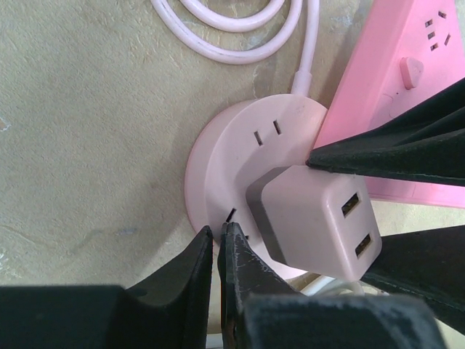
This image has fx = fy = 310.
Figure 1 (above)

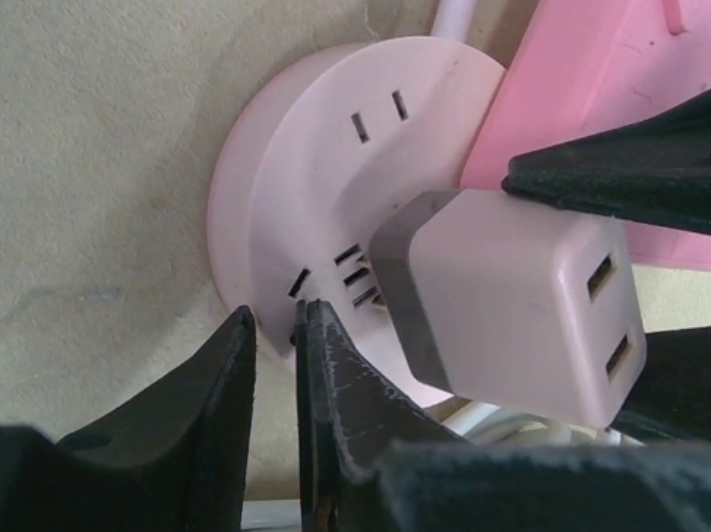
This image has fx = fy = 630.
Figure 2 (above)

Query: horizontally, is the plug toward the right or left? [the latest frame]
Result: right
